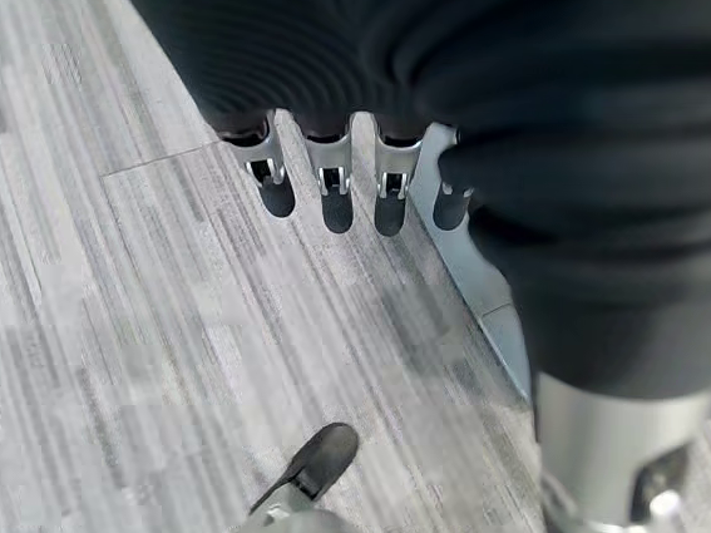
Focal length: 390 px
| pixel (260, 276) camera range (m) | 0.617 |
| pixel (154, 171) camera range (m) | 0.645 |
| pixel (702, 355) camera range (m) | 0.050 |
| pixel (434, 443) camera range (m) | 0.579 |
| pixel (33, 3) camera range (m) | 0.693 |
